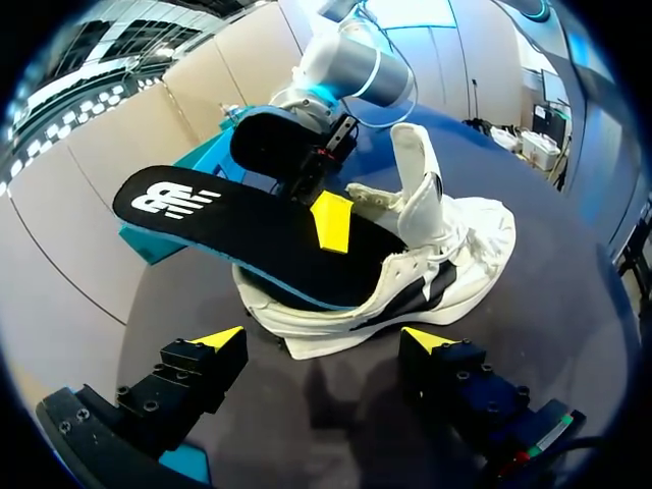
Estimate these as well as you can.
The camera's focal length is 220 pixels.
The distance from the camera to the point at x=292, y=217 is 14.1 centimeters.
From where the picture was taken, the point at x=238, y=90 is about 173.1 centimeters away.
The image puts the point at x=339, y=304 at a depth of 13.2 centimeters.
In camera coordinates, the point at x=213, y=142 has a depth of 58.7 centimeters.
